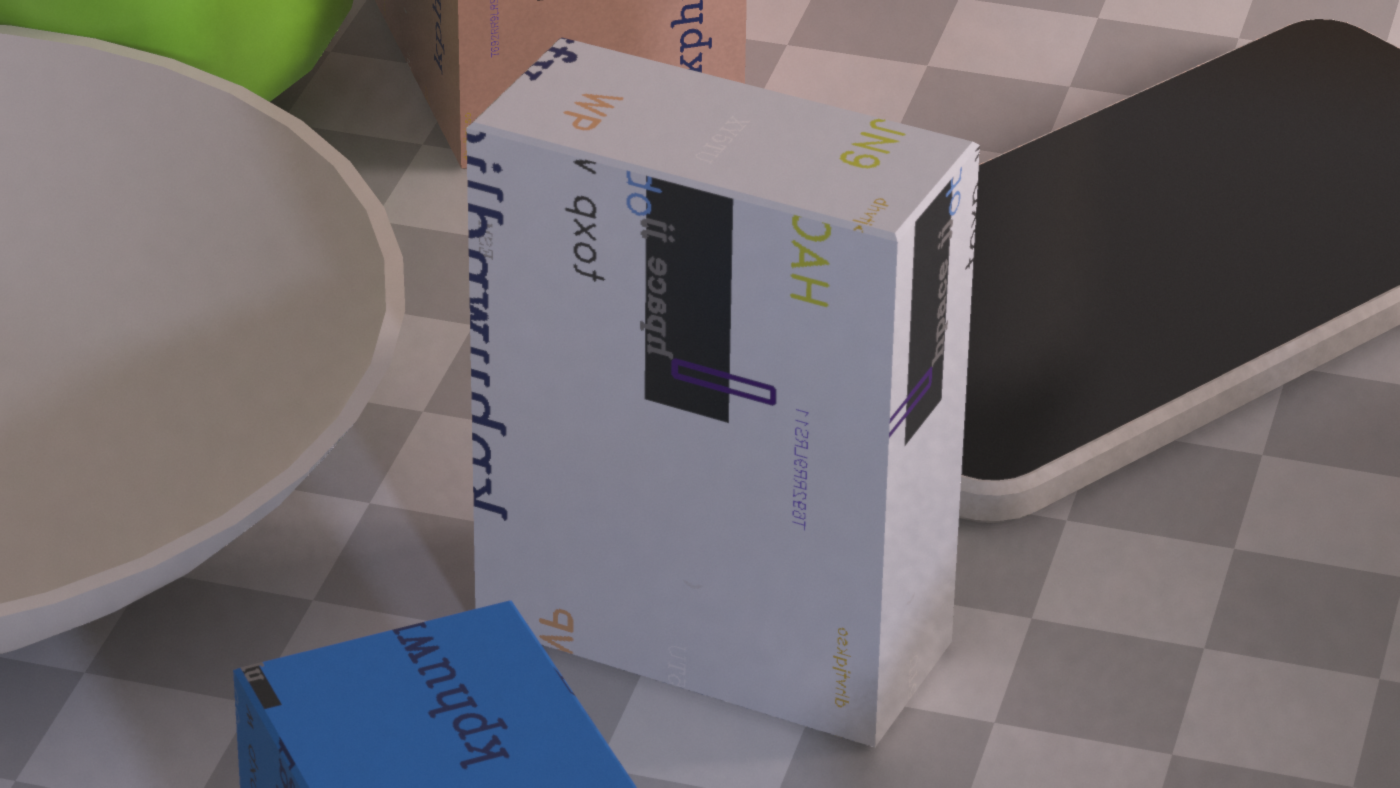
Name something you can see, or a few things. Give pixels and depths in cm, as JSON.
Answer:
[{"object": "box", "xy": [719, 382], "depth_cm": 64.0}]

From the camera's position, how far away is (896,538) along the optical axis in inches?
25.45

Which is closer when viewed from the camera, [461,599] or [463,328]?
[461,599]

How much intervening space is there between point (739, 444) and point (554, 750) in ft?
0.215

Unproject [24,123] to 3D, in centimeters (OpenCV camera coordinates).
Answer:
(-11.6, -4.6, 76.4)

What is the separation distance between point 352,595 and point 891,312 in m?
0.117

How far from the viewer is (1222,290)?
0.754 m

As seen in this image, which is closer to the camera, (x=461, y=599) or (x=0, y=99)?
(x=461, y=599)

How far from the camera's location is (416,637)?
0.620 meters

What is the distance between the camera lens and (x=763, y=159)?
629mm

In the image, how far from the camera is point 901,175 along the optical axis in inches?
24.65

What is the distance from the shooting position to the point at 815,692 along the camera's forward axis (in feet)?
2.174

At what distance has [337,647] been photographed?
61.8cm

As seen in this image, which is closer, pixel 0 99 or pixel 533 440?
pixel 533 440

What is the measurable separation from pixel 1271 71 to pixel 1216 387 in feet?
0.341

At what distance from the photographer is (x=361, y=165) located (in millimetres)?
800

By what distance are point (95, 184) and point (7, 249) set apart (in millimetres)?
19

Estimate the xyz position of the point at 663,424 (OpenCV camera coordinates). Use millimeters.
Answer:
(-5, 4, 649)
